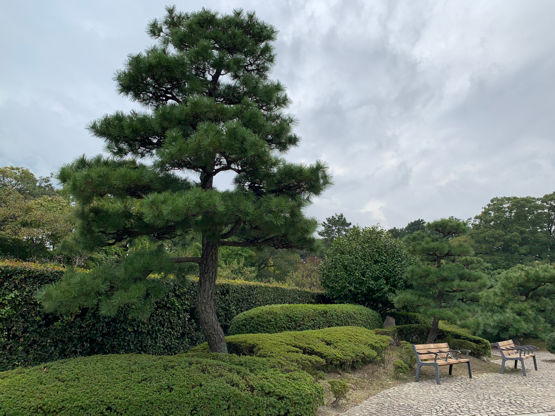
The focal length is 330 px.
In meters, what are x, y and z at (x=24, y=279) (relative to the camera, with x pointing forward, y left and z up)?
(4.48, 3.44, -0.97)

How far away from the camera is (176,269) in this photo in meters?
5.39

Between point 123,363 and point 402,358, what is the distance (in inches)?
196

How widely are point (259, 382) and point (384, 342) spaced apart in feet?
13.3

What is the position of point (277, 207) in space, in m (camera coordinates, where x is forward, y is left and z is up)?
(4.13, -0.01, 0.00)

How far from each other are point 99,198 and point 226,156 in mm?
1798

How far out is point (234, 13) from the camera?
5.43m

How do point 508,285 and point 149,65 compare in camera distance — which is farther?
point 508,285

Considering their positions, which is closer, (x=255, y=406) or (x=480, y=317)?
(x=255, y=406)

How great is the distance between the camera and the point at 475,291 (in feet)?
23.8

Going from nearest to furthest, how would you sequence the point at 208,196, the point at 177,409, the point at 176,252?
the point at 177,409, the point at 208,196, the point at 176,252

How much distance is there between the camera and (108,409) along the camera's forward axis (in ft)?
10.1

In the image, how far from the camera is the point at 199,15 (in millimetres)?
5309

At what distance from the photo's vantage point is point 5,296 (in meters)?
4.24

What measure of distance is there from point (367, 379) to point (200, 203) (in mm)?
4188

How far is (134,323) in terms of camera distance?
17.9ft

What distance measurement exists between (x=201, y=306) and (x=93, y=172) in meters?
2.39

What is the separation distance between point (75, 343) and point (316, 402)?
3534 millimetres

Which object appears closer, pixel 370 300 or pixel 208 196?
pixel 208 196

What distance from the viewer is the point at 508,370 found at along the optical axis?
662 cm

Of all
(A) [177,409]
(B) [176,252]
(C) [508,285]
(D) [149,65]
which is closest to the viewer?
(A) [177,409]

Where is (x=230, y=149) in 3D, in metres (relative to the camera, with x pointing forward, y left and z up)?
(4.10, 0.58, 0.73)

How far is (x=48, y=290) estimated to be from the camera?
3590 mm
